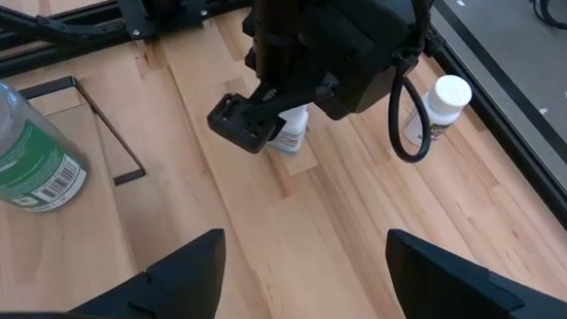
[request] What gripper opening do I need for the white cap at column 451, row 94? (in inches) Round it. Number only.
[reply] 2
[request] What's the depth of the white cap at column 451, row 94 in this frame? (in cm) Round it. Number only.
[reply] 39
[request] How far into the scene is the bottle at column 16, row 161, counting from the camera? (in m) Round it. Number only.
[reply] 0.20
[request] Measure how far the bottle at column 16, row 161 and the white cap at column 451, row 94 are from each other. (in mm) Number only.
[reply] 416
